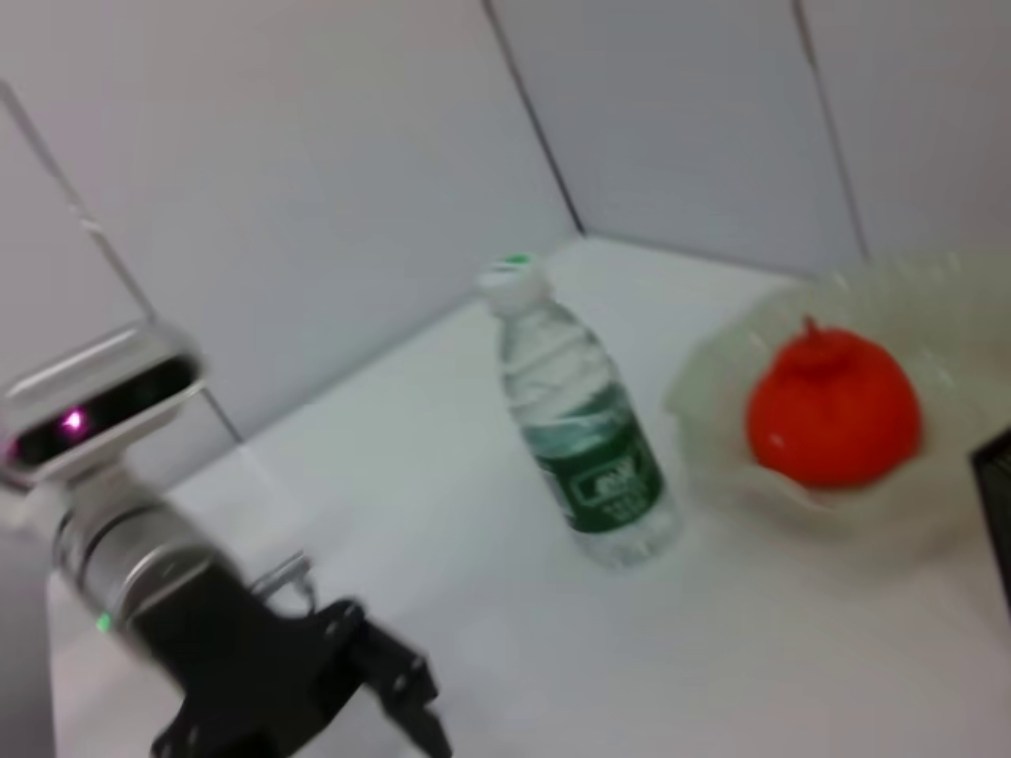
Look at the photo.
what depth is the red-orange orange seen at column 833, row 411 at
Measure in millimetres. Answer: about 483mm
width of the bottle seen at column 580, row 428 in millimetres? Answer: about 60mm
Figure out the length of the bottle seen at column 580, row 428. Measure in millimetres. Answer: about 183mm
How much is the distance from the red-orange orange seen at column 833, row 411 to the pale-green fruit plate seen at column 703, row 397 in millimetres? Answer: about 84mm
